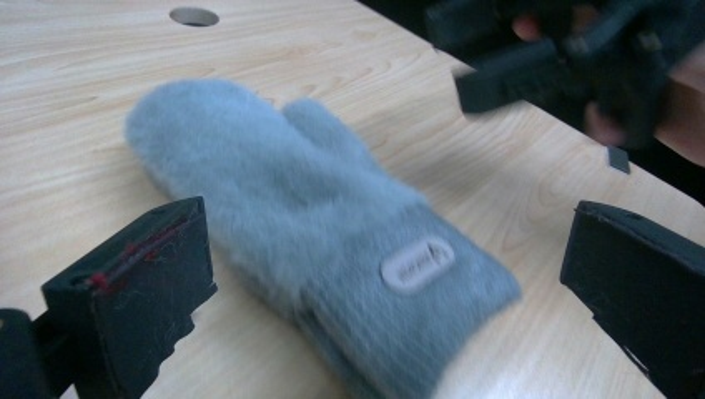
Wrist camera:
Planning a pinch grasp on the small oval label: how wide is it?

I'd say 1.6 cm.

